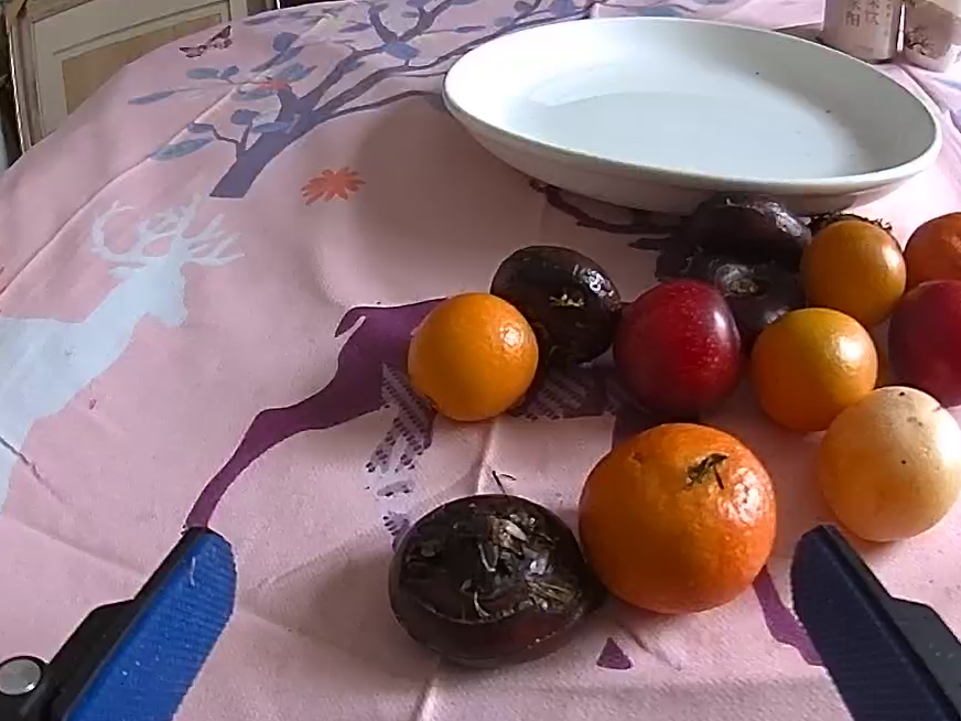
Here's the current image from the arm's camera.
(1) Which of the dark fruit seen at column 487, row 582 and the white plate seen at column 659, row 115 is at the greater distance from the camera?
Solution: My answer is the white plate.
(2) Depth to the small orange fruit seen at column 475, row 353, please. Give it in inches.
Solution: It's about 7 in away.
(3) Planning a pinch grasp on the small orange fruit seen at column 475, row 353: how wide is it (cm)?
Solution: roughly 4 cm
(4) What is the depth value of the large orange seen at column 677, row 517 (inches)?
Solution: 5 in, roughly.
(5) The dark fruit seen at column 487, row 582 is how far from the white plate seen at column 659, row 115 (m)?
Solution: 0.29 m
